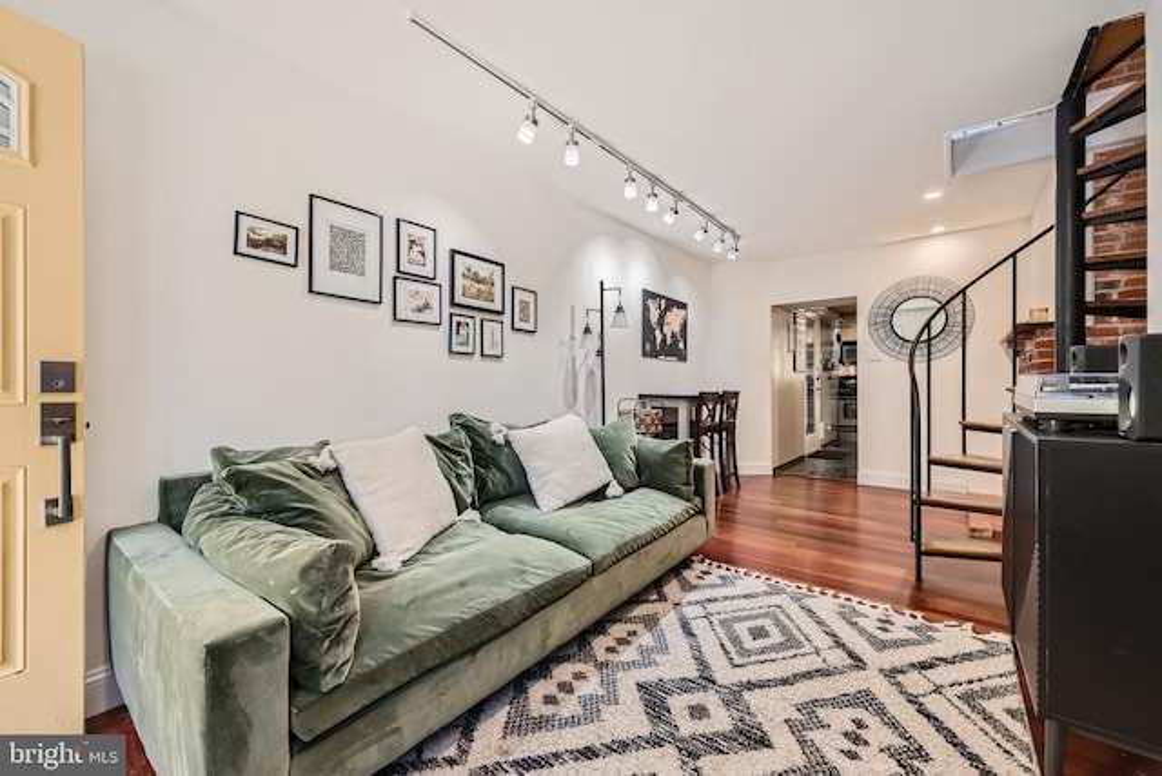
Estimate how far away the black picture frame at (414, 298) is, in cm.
260.0
